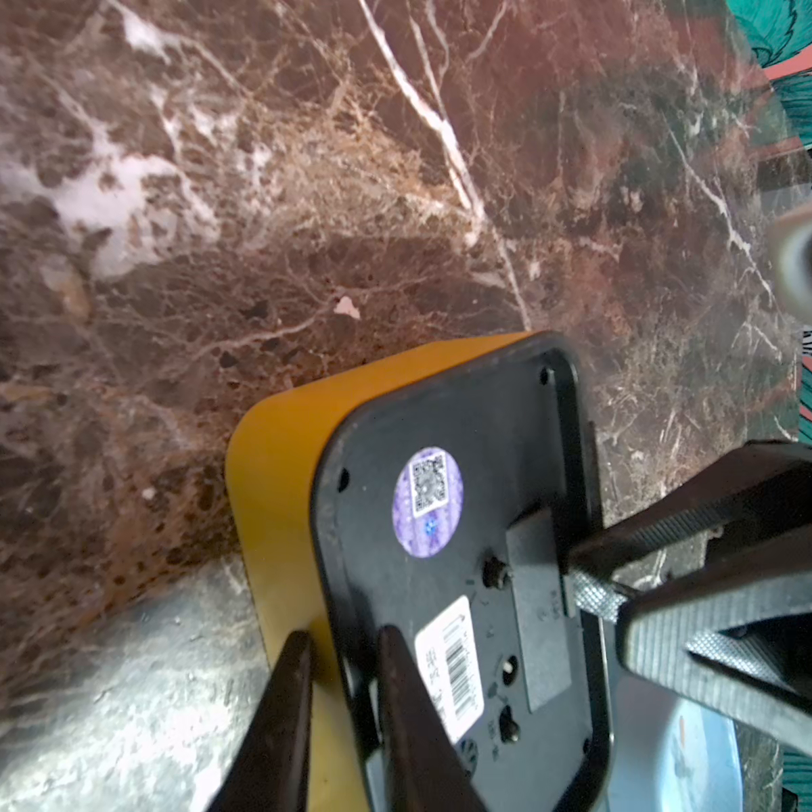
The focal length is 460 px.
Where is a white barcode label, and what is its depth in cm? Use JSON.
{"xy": [444, 641], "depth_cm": 10.8}
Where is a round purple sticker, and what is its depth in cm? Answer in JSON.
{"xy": [427, 494], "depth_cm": 10.3}
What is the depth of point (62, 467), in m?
0.092
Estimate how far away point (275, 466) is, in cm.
9.1
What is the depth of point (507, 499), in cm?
12.1
